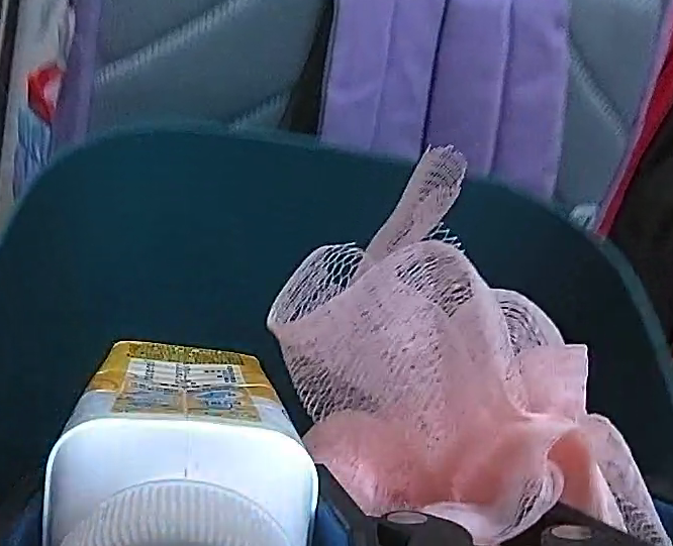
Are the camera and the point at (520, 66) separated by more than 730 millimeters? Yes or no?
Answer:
No.
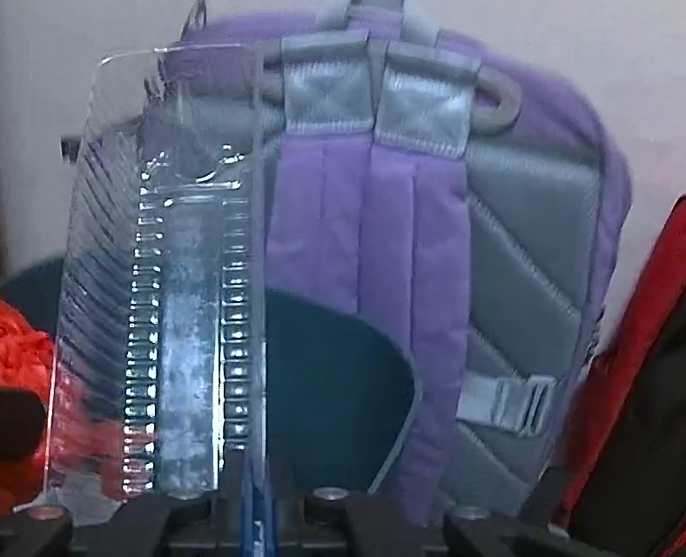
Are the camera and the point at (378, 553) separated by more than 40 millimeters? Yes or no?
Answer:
Yes.
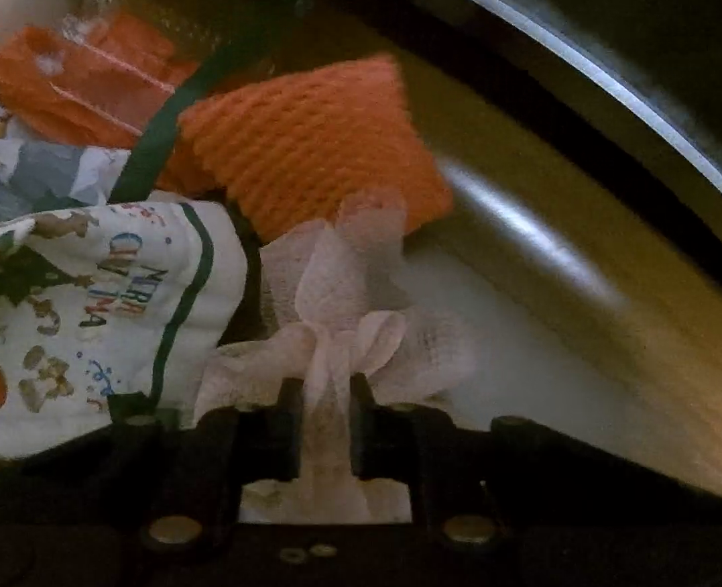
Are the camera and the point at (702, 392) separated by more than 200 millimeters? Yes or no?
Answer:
Yes.
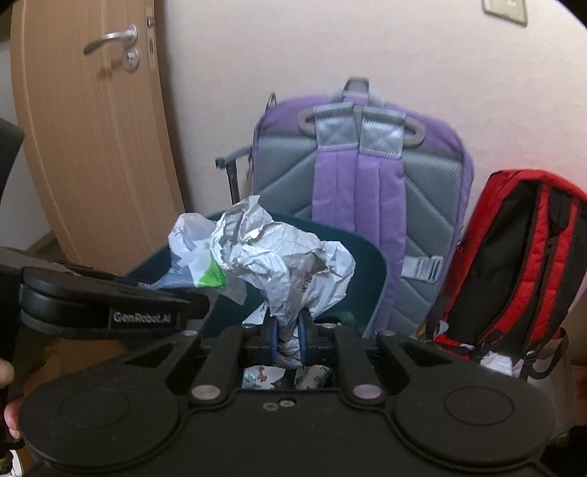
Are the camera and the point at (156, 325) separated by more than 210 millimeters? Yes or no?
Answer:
No.
